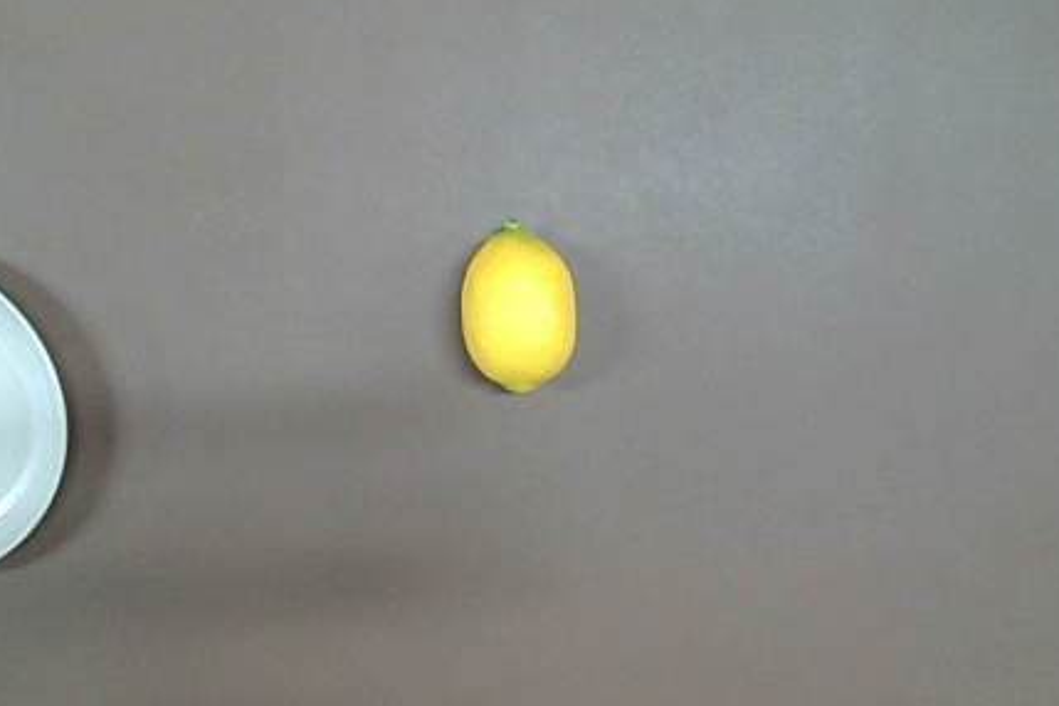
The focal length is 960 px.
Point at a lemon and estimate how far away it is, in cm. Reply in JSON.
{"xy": [519, 309], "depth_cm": 50.0}
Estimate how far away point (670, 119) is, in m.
0.534
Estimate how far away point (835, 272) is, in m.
0.555
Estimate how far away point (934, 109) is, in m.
0.534
